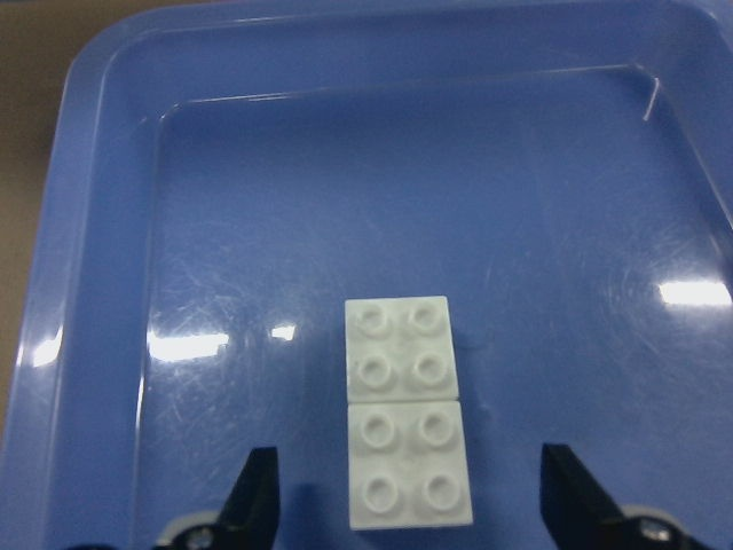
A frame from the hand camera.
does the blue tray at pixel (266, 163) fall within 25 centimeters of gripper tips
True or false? True.
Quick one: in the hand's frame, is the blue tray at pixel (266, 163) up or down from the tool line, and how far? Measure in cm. Up 9.6 centimeters.
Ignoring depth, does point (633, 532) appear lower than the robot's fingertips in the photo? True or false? True.
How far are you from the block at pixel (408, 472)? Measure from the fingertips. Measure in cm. 1.8 centimeters.
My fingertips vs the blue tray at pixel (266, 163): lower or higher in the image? Lower.
